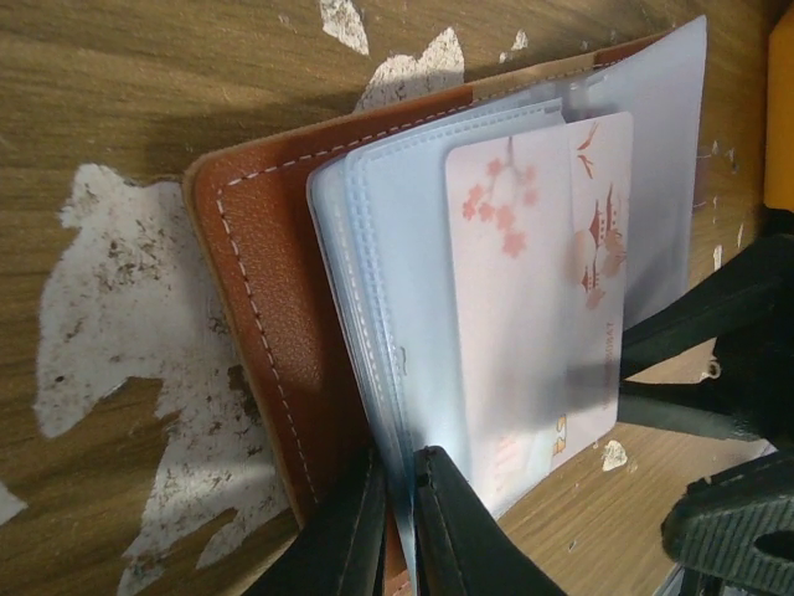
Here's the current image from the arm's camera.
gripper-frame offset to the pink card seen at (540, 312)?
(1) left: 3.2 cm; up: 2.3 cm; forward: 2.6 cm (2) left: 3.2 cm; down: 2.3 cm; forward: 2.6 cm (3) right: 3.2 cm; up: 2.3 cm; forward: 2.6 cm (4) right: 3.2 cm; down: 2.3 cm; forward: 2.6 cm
3

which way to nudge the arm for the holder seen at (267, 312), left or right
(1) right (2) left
2

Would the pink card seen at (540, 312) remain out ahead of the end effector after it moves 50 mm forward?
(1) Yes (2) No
2

